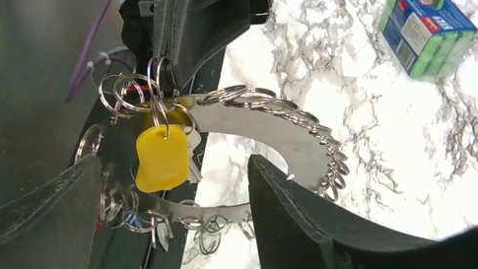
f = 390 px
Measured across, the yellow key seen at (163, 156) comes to 2.2 centimeters.
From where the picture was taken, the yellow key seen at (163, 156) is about 17.3 centimeters away.
